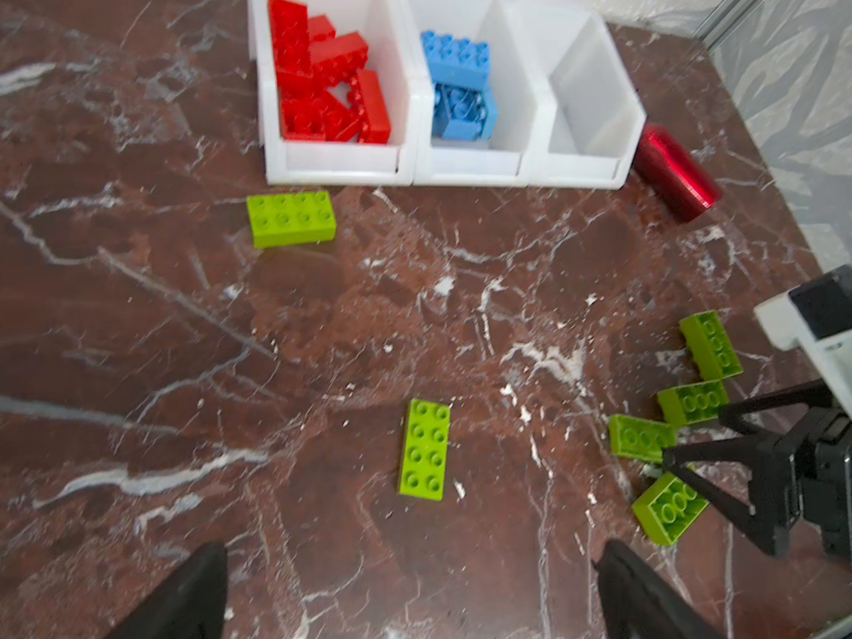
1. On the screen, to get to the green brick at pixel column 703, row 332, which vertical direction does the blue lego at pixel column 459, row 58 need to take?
Down
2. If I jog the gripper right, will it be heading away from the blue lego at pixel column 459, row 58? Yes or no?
No
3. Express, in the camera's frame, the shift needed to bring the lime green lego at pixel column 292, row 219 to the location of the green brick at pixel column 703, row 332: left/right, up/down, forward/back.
Right by 38.4 cm; down by 8.4 cm; forward by 9.7 cm
